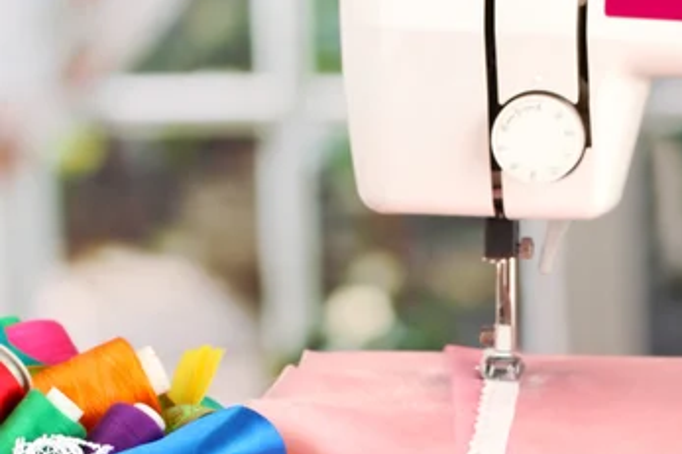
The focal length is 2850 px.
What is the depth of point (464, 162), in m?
1.051
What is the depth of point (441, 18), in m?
1.026
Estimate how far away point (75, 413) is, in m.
1.044
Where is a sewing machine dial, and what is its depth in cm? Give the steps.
Location: (539, 138)
Edge pixels: (492, 148), (584, 128)
Span in the image = √((584 − 492)² + (148 − 128)²) = 94 px
Actual span ≈ 3.4 cm
Depth = focal length × actual span ÷ span in the image = 2850 × 3.4 ÷ 94 = 103.1 cm
